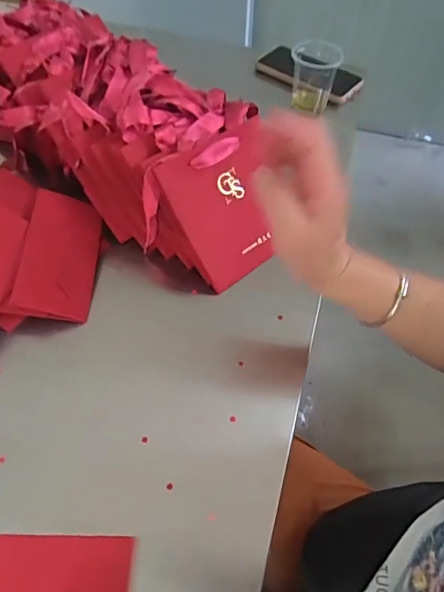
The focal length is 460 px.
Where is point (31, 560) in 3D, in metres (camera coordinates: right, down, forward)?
(-0.136, 0.189, 0.332)

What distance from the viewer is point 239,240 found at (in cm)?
49.2

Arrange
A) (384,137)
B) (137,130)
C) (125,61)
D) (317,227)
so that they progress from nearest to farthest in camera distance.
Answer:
1. (317,227)
2. (137,130)
3. (125,61)
4. (384,137)

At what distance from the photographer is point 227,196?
48.4cm

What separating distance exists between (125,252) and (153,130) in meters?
0.136

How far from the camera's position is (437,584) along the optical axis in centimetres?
27.3

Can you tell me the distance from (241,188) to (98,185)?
15.2cm

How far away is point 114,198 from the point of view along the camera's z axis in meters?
0.493

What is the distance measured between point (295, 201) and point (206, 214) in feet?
0.550

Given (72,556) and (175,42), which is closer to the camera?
(72,556)

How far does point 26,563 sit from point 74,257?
0.900 feet

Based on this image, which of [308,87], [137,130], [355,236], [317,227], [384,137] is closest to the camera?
[317,227]

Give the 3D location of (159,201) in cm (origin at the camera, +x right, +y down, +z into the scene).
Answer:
(-6.2, -9.5, 46.3)

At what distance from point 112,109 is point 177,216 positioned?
0.149 meters

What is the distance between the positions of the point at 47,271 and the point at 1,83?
0.243 m

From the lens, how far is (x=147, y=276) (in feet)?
1.765

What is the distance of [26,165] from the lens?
59.0 centimetres

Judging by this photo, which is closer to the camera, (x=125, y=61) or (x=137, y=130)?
(x=137, y=130)

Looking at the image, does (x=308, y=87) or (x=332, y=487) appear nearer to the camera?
(x=332, y=487)

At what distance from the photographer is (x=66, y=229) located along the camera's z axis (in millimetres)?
484

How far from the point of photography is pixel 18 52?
0.523m

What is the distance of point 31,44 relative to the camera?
1.729 feet

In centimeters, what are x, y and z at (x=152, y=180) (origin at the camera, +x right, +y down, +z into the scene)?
(-6.6, -11.2, 44.7)
